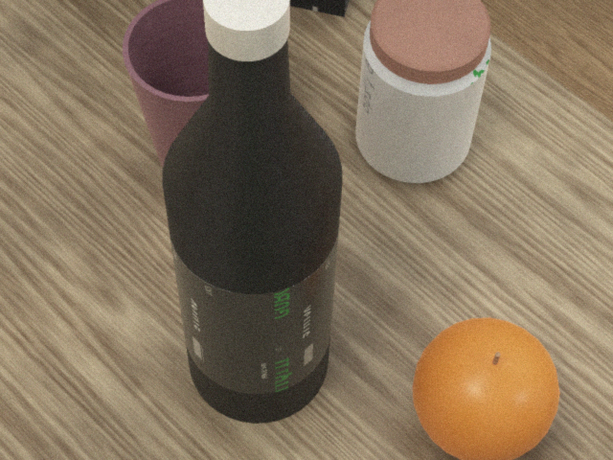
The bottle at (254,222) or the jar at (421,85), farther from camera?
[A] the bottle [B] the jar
B
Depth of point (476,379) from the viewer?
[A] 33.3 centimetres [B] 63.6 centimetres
B
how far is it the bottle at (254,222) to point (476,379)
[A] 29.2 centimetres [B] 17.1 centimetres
B
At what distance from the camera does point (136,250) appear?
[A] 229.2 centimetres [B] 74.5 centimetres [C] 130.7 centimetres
B
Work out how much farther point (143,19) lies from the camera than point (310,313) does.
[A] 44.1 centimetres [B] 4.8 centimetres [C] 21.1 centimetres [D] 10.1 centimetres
D
